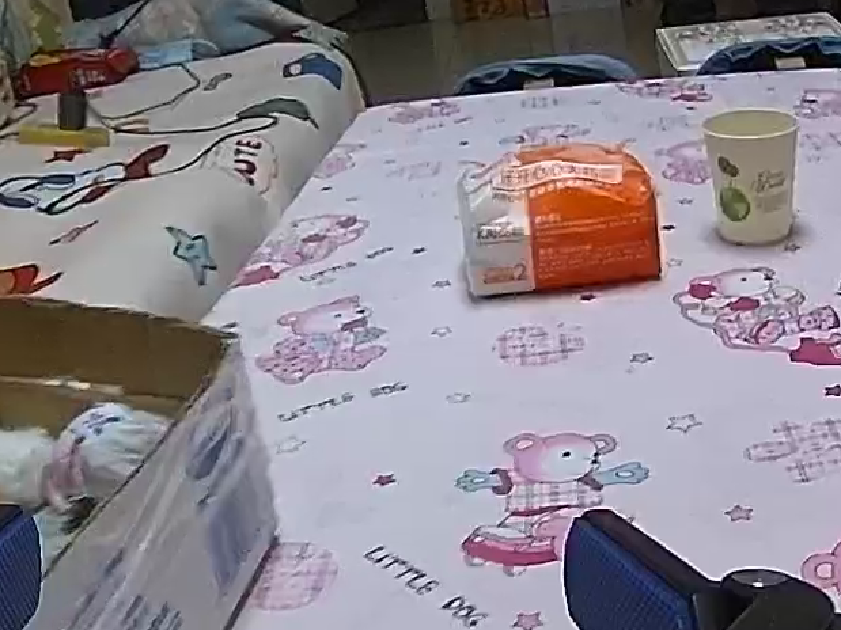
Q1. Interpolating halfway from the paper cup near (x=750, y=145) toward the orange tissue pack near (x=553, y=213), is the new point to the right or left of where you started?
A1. left

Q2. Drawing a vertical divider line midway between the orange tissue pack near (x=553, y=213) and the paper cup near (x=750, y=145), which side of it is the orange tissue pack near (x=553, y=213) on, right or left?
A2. left

